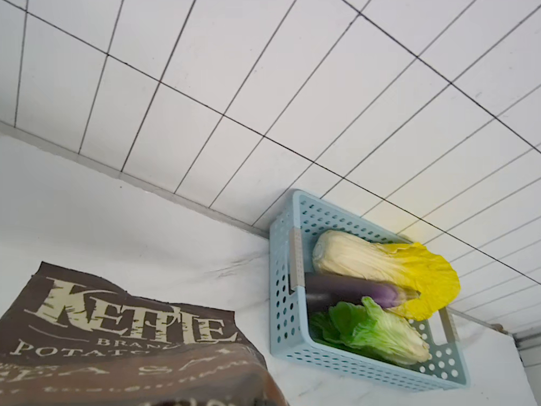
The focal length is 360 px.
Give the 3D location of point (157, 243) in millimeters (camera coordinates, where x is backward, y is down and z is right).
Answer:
(-444, 49, -145)

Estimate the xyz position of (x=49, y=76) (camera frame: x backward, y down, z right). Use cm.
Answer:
(-35.8, -12.3, -23.2)

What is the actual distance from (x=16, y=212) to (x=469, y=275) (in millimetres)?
701

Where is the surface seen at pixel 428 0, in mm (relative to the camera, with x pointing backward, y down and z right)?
(-339, -161, 132)

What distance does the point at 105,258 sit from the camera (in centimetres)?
39.2

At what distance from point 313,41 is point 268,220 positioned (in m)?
0.260

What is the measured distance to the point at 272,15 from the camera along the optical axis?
0.334 m

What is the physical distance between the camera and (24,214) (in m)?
0.362

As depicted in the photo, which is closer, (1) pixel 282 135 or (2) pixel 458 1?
(2) pixel 458 1

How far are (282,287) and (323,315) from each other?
7.8 cm

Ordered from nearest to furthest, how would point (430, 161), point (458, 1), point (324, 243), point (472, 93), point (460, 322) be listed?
point (458, 1)
point (472, 93)
point (430, 161)
point (324, 243)
point (460, 322)

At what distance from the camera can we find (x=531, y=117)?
17.13 inches

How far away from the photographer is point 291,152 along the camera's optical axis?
45.7 cm

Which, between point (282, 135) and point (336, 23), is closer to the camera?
point (336, 23)

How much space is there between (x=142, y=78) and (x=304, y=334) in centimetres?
30.7

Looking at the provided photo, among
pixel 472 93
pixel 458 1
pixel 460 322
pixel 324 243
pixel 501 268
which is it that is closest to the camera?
pixel 458 1

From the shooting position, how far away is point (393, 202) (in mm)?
534

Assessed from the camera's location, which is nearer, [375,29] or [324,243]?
[375,29]

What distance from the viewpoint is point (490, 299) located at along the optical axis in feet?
2.410

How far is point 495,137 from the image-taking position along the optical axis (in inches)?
17.85

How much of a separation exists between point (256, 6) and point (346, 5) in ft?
0.255

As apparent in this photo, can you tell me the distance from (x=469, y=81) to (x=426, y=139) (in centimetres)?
7.2

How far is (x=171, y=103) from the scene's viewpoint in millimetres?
393
